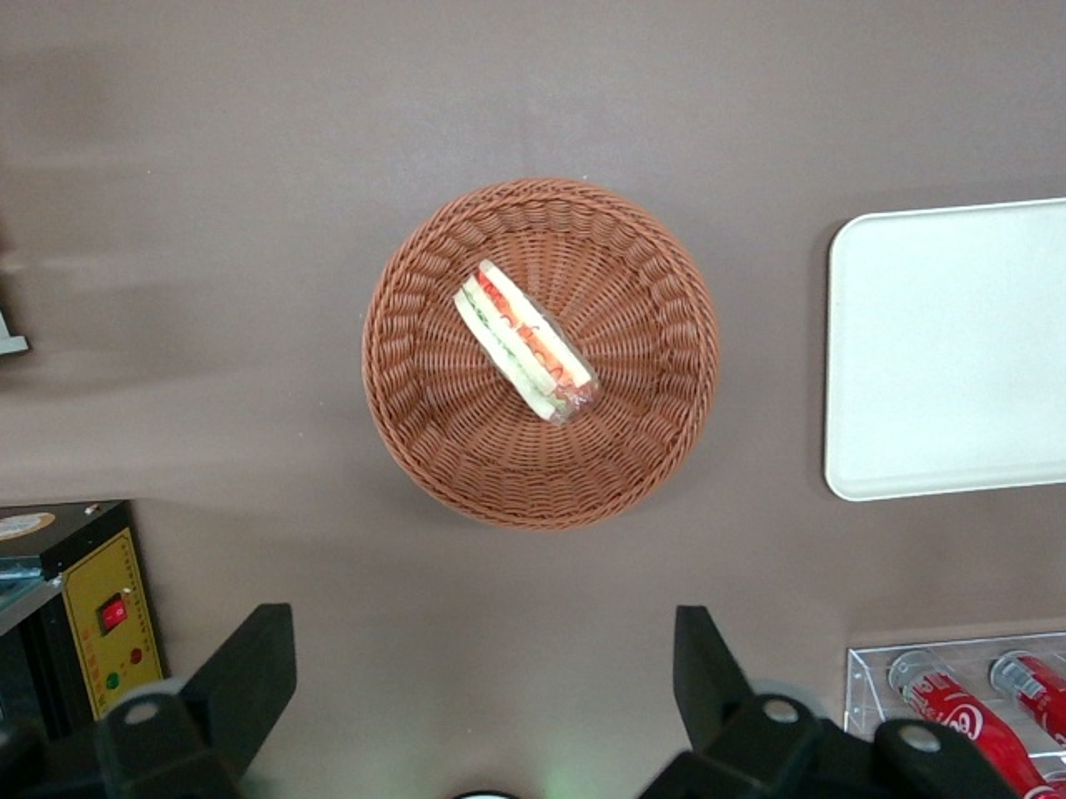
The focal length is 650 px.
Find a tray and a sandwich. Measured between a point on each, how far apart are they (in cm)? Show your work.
Tray: pixel (950, 350), depth ≈ 59.1 cm
Sandwich: pixel (527, 340), depth ≈ 48.4 cm
Offset across the image ≈ 38.8 cm
Depth offset = 59.1 - 48.4 = 10.7 cm
Straight-line distance = √(offset across the image² + depth offset²) = √(38.8² + 10.7²) = 40.2 cm
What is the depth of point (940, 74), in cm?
53.7
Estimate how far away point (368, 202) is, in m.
0.550
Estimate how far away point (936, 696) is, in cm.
60.0
